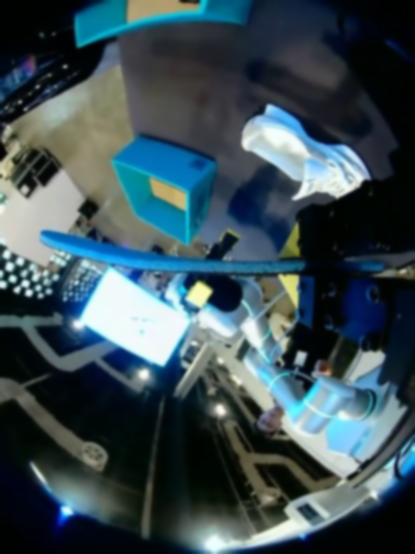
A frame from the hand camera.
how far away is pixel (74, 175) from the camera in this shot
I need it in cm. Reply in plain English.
The range from the camera to pixel (74, 175) is 329.5 cm.
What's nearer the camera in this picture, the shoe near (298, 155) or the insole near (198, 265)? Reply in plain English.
In this photo, of the shoe near (298, 155) and the insole near (198, 265), the one closer to the camera is the insole.
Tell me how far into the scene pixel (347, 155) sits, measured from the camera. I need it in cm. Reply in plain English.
The estimated depth of pixel (347, 155) from the camera is 22.3 cm.
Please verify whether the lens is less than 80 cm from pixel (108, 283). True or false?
False
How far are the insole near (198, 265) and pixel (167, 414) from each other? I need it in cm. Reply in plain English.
The distance from the insole near (198, 265) to pixel (167, 414) is 608.7 cm.
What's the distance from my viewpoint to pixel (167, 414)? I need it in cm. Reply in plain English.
The depth of pixel (167, 414) is 395.9 cm.
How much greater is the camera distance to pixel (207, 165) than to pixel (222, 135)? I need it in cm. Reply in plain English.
Depth-wise, pixel (207, 165) exceeds pixel (222, 135) by 8.7 cm.
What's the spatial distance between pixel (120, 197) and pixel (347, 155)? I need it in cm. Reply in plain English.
distance from pixel (120, 197) to pixel (347, 155) is roughly 372.0 cm
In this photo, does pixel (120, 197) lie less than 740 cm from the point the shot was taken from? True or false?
True
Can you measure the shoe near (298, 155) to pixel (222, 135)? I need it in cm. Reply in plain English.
The direct distance between the shoe near (298, 155) and pixel (222, 135) works out to 19.6 cm.
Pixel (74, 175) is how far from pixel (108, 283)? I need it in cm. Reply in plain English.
The actual distance between pixel (108, 283) and pixel (74, 175) is close to 401.2 cm.
